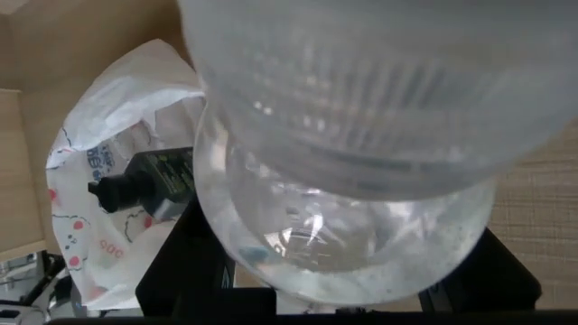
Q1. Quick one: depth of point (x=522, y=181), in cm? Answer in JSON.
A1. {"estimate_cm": 21.8}

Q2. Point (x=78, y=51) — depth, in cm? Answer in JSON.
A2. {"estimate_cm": 48.6}

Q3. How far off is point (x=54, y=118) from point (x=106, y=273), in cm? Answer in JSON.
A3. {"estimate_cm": 33.5}

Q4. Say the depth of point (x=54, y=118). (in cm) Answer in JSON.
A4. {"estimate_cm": 53.4}

